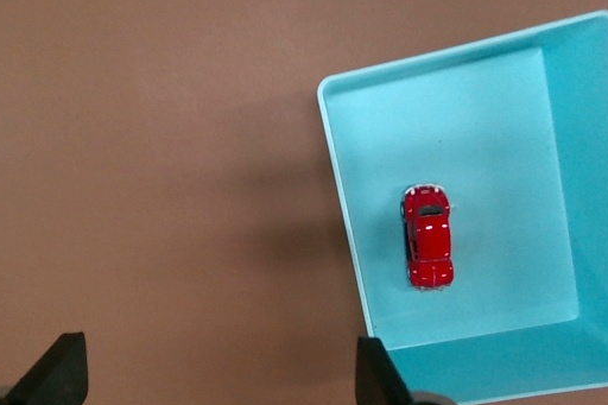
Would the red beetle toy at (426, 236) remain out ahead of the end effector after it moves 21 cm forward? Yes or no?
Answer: yes
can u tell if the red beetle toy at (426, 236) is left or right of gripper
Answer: right
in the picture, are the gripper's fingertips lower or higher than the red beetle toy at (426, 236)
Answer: lower
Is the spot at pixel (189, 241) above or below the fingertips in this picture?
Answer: above
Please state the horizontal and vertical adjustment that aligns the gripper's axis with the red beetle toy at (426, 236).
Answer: right by 18.5 cm, down by 3.0 cm
